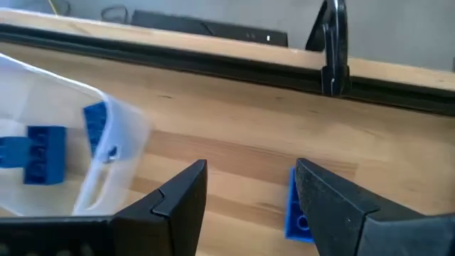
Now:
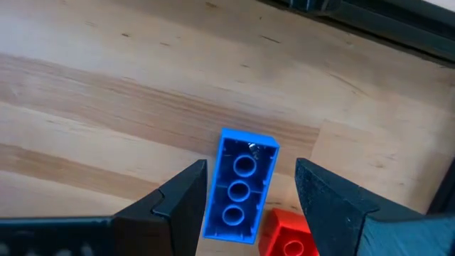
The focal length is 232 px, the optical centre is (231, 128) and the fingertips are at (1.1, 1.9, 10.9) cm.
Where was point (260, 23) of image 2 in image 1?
[307, 103]
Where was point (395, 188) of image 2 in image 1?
[430, 207]
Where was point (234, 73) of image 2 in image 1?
[294, 133]
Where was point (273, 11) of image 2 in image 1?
[314, 97]
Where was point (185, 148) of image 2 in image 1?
[269, 181]
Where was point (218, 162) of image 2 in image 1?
[290, 188]
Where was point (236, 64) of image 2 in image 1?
[295, 128]
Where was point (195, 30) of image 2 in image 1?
[270, 111]
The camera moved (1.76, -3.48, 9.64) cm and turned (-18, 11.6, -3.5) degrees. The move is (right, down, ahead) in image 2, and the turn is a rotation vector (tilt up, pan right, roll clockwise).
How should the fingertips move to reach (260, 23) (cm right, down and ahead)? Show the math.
Match in image 1: (307, 103)
Lens distortion: small
Corrected for the turn = (307, 103) rotated by (18, -11.6, 3.5) degrees = (265, 31)
Disparity in y = 31 - 23 = 8 px, too small to triangulate
Estimated depth ≈ 13.8 cm
Right of the camera ≈ 1.7 cm
Down from the camera ≈ -6.4 cm
Offset = (right, down, depth) - fingertips = (1.7, -6.4, 13.8) - (1.1, 1.9, 10.9) = (0.6, -8.3, 2.9) cm
Is that point where the fingertips would close? no
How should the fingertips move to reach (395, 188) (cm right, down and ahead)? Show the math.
Match in image 1: (430, 207)
Lens distortion: small
Corrected for the turn = (430, 207) rotated by (18, -11.6, 3.5) degrees = (350, 135)
Disparity in y = 135 - 188 = -53 px
Pixels from centre = 135 - 128 = 7 px
Depth = (focal length × move down - pixels from centre × move ahead) / disparity = (232 × (-3.48) - 7 × 9.64) / (-53) = (-807.36 - 67.48) / (-53) = -874.84 / (-53) = 16.5 cm
Right of the camera ≈ 11.9 cm
Down from the camera ≈ 4.3 cm
Offset = (right, down, depth) - fingertips = (11.9, 4.3, 16.5) - (1.1, 1.9, 10.9) = (10.8, 2.4, 5.6) cm
Is that point where the fingertips would close? no
